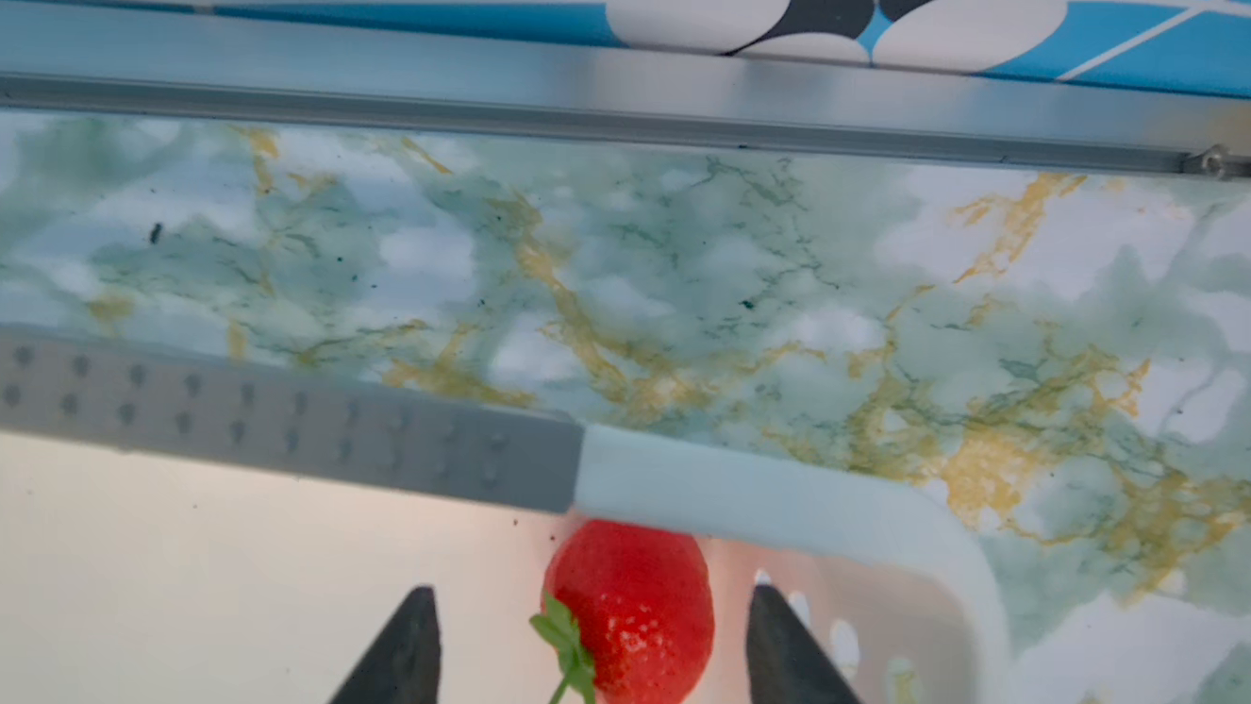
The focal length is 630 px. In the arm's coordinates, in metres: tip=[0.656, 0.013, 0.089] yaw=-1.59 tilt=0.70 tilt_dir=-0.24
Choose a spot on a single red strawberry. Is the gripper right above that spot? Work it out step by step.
Single red strawberry: at (636, 621)
Spot straight below the gripper: (528, 540)
Offset right in the picture ≈ 0.017 m
Offset up in the picture ≈ -0.009 m
Picture right, in the arm's axes = (cos(yaw), sin(yaw)) = (cos(-1.59), sin(-1.59)) = (-0.019, -1.000)
Picture up, in the arm's axes = (-sin(yaw), cos(yaw)) = (1.000, -0.019)
Move = offset right · picture right + offset up · picture up = 0.017 · (-0.019, -1.000) + (-0.009) · (1.000, -0.019) = (-0.009, -0.017) m
Goal = tip + move = (0.656, 0.013) + (-0.009, -0.017) = (0.647, -0.004) m
Distance to move = √((-0.009)² + (-0.017)²) = 0.019 m
Lined up (within 0.02 m)? 0.019 < 0.02, so yes
